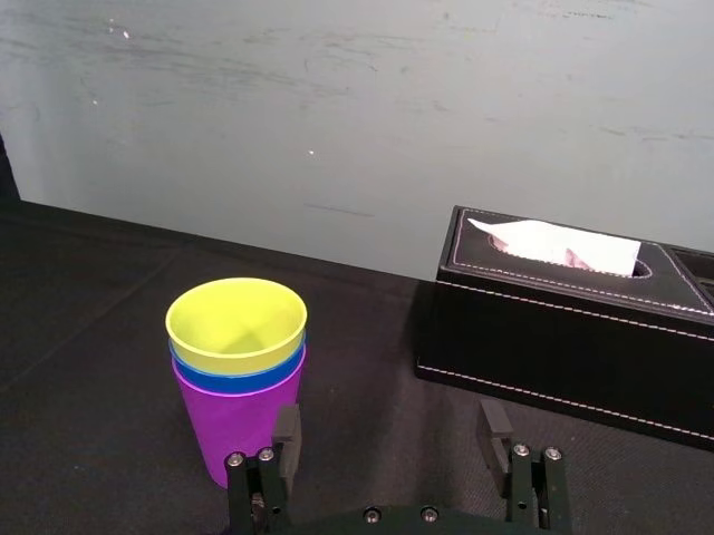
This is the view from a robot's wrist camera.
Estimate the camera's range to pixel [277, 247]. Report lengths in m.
0.797
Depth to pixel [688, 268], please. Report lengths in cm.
35.1
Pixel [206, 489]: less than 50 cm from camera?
Yes.
